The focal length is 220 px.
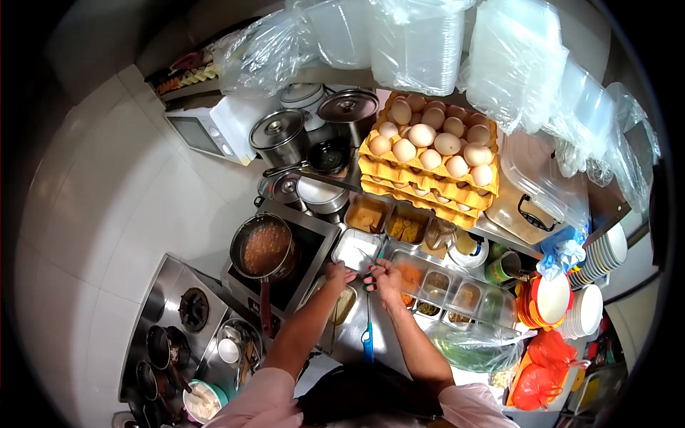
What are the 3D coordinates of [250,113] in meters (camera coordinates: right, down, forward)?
(-0.253, -0.311, 0.583)

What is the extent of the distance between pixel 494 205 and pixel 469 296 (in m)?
0.431

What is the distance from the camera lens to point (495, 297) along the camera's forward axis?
0.606 metres

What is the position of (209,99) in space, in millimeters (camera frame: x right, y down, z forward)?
(-361, -338, 496)

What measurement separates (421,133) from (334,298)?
1.511 feet

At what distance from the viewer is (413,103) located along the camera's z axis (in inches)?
15.34

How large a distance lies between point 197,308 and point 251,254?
1.671 ft

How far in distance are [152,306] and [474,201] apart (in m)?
1.491

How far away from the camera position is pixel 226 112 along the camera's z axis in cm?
52.2

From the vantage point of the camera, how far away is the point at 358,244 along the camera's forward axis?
79.8 centimetres

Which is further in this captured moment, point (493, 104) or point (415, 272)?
point (415, 272)

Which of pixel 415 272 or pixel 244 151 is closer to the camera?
pixel 244 151

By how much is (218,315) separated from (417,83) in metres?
1.077

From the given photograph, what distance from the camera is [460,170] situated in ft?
1.110

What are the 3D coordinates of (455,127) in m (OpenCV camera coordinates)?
(0.228, -0.165, 0.340)

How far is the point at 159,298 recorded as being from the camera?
0.870m

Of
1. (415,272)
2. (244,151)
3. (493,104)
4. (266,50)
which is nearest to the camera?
(493,104)

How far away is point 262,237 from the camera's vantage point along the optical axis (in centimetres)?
79.2

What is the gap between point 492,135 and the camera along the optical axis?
1.158ft

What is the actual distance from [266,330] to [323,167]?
19.07 inches

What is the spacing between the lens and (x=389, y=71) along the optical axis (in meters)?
0.215

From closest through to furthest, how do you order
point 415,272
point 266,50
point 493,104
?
point 493,104 → point 266,50 → point 415,272
